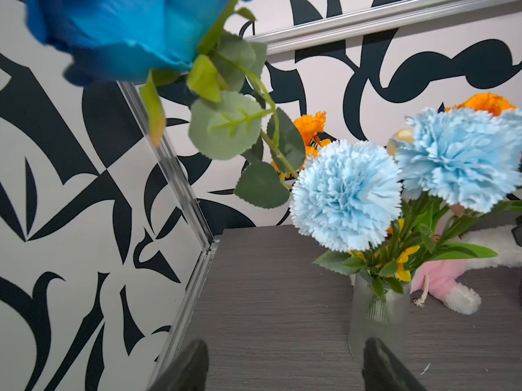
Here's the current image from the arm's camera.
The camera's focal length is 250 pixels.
<question>If the arm swaps the places of the pale-blue ruffled fabric carnation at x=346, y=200 and the deep-blue rose at x=122, y=37, which way does the pale-blue ruffled fabric carnation travel in the image, right or left?</question>
<answer>Left</answer>
<question>From the camera's view, which of the two is not the leftmost: the deep-blue rose at x=122, y=37 or the leaf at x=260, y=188?</question>
<answer>The leaf</answer>
<question>To slide the leaf toward the pale-blue ruffled fabric carnation, which way should I push it, left or right, from the camera's view?</question>
<answer>Right</answer>
<question>A gripper starting at the camera moves straight at a fixed speed. Which of the pale-blue ruffled fabric carnation or the deep-blue rose at x=122, y=37 takes more time to reach?</question>
<answer>The pale-blue ruffled fabric carnation</answer>
